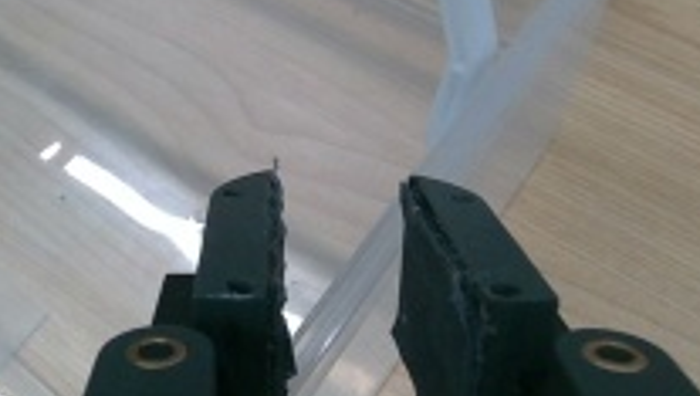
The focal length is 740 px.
Input: What's the z-distance of point (99, 62) from the camera?
[A] 26.1 centimeters
[B] 15.1 centimeters
Output: [A]
Input: Report the depth value at point (258, 258).
[A] 8.3 centimeters
[B] 4.1 centimeters
Output: [A]
Input: Give me the depth of point (123, 313).
[A] 45.3 centimeters
[B] 21.4 centimeters
Output: [B]
Input: Report the depth value at point (336, 265).
[A] 47.2 centimeters
[B] 4.6 centimeters
[C] 10.0 centimeters
[D] 21.8 centimeters
Output: [D]
Input: How far from point (123, 313) is point (99, 62)?
[A] 19.7 centimeters
[B] 9.9 centimeters
[C] 5.0 centimeters
Output: [B]
Input: Along the viewing direction, how far away is point (92, 286)?
[A] 21.9 centimeters
[B] 11.5 centimeters
Output: [A]
